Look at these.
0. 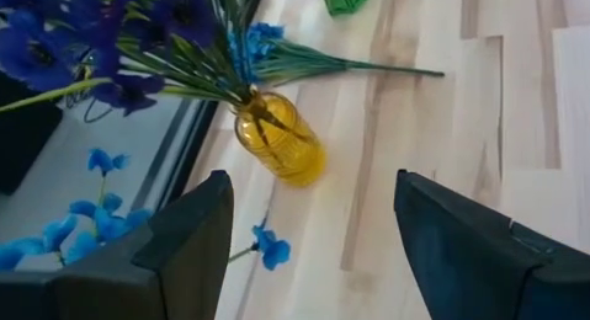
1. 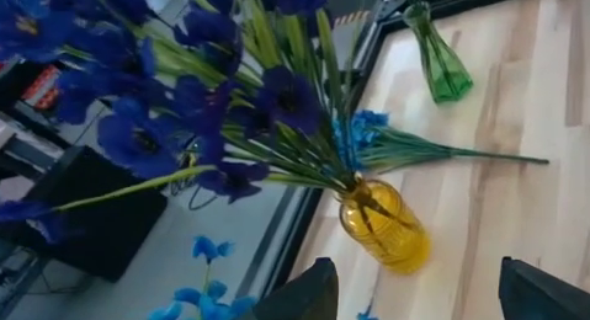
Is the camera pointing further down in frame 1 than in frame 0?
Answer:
No.
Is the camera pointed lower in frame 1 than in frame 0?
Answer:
No.
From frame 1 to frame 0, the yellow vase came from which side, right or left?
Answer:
Right.
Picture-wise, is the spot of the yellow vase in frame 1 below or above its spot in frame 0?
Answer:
Below.
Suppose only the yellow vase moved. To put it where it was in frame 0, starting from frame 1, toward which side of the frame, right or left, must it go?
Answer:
Left.
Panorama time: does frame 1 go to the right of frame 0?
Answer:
No.
